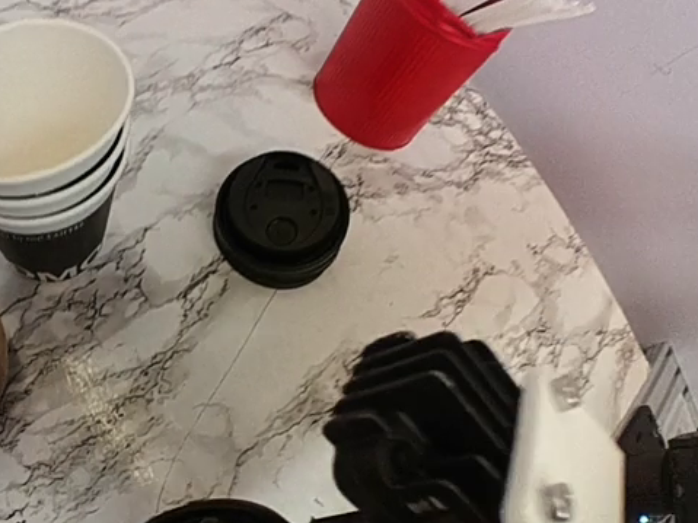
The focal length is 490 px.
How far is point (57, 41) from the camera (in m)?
0.183
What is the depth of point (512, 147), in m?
0.484
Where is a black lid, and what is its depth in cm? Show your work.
Location: (281, 204)
Edges: (218, 192), (340, 245)
Span in pixels = sqrt((340 - 218)**2 + (245 - 192)**2) = 133 px
Physical span ~ 8.6 cm
Depth = focal length * physical span / span in pixels = 490 * 8.6 / 133 = 31.7 cm
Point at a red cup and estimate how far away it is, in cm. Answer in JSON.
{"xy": [404, 54], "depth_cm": 31.6}
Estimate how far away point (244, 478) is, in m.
0.279
